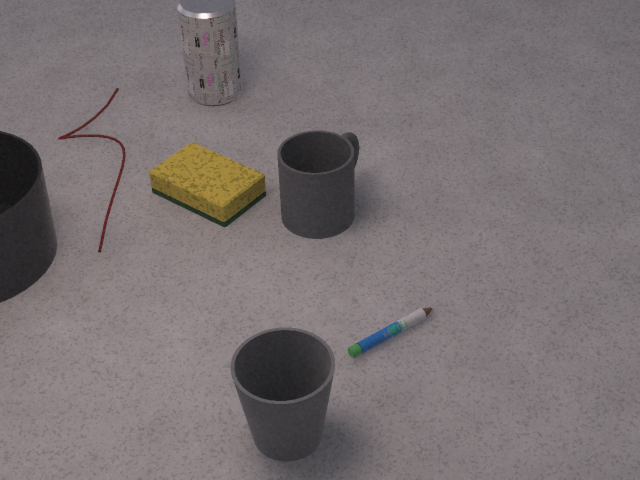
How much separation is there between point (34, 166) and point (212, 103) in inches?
10.70

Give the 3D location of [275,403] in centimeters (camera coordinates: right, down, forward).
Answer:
(-3.3, 12.2, 79.9)

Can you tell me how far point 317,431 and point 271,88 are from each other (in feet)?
1.847

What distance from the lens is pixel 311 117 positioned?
4.091 ft

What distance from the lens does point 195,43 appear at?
1.215 m

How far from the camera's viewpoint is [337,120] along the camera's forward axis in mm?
1241

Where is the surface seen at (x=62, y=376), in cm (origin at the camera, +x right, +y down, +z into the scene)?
(-22.6, 12.0, 94.0)

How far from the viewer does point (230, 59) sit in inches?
48.73

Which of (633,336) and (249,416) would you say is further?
(633,336)

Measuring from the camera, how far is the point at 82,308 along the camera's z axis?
100.7 centimetres

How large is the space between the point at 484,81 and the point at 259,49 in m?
0.292

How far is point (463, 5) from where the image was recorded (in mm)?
1448

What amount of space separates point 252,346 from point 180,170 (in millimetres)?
324

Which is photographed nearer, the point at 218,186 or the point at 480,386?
the point at 480,386

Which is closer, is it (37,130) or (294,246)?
(294,246)

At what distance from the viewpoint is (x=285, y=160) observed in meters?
1.079

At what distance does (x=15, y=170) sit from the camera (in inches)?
42.98
